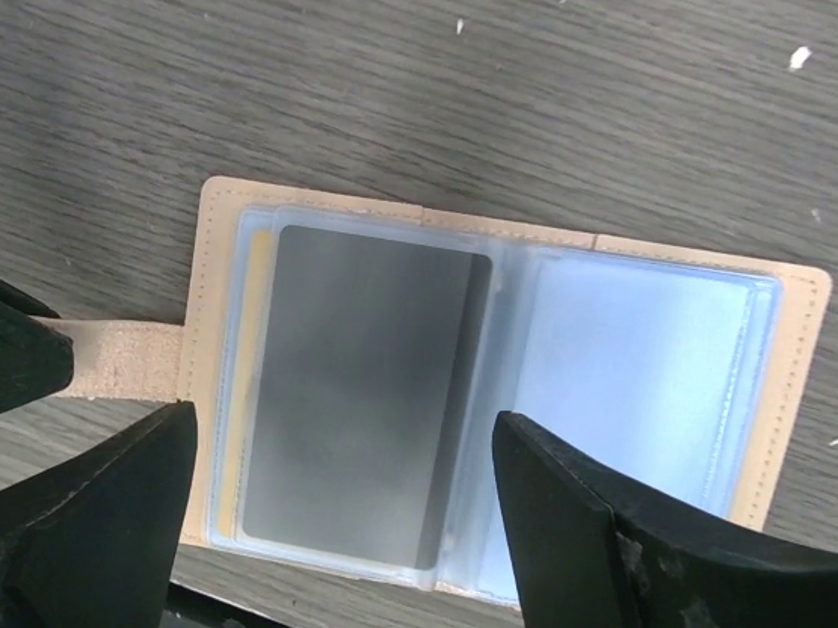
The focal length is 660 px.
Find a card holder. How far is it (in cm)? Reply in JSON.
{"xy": [393, 320], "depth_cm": 16.7}
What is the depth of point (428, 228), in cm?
16.4
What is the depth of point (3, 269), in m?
0.183
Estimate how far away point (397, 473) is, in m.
0.173
